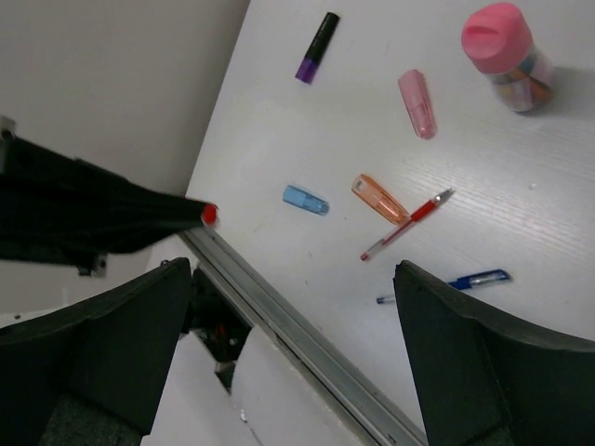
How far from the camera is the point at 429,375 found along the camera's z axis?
107 millimetres

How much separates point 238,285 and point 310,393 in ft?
0.744

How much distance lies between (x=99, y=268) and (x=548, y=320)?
0.372 m

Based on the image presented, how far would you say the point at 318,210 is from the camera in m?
0.513

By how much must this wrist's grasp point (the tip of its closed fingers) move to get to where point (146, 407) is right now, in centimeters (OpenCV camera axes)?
(-4.2, 3.8, -4.0)

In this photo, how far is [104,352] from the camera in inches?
3.44

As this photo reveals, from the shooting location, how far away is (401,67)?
17.88 inches

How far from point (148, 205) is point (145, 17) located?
0.590 meters

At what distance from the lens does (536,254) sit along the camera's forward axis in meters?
0.333

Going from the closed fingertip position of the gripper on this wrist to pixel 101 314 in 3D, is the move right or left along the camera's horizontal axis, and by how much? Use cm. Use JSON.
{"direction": "left", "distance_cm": 4.3}

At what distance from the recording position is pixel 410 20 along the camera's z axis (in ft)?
1.484

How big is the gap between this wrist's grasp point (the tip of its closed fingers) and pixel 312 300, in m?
0.379

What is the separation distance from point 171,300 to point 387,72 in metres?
0.431

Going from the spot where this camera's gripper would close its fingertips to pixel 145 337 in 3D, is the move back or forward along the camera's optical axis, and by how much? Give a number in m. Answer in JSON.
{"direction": "back", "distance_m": 0.041}

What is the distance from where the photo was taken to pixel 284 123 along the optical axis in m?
0.598

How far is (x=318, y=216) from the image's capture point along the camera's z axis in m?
0.524

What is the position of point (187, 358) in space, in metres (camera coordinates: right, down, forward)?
(-0.237, 0.276, 0.726)

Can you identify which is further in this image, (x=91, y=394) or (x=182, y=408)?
(x=182, y=408)

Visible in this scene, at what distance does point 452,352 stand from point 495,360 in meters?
0.022

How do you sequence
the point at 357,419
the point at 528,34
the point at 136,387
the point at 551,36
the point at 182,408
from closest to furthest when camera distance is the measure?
the point at 136,387 → the point at 528,34 → the point at 551,36 → the point at 357,419 → the point at 182,408

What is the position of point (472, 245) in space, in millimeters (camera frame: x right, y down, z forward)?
(172, 26, 373)

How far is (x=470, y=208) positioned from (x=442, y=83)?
0.150m

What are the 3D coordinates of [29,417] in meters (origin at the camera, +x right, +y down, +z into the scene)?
(-0.051, 0.036, 0.067)

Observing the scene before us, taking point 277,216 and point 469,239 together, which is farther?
point 277,216

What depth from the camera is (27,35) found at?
0.571 m

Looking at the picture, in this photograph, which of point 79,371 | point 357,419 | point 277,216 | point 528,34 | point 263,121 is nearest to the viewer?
point 79,371

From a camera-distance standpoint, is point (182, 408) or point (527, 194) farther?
point (182, 408)
